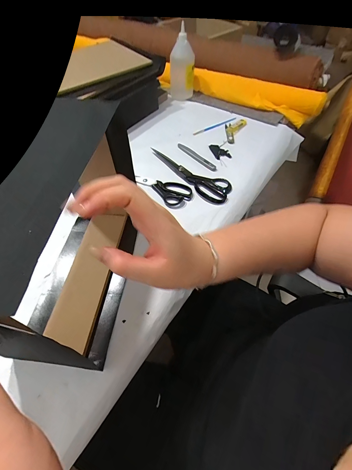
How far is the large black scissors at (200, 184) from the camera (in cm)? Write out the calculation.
Edge pixels: (153, 152), (231, 186)
Physical size parallel to the image plane ≈ 21.6 cm
Apparent size = √((231 − 153)² + (186 − 152)²) = 85 px
Focal length ≈ 250 px
Distance = focal length × physical size ÷ apparent size = 250 × 21.6 ÷ 85 = 63.5 cm
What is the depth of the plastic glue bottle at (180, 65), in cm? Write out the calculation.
Edge pixels: (182, 20), (181, 100)
Physical size parallel to the image plane ≈ 25.9 cm
Apparent size = √((182 − 181)² + (100 − 20)²) = 80 px
Distance = focal length × physical size ÷ apparent size = 250 × 25.9 ÷ 80 = 80.9 cm
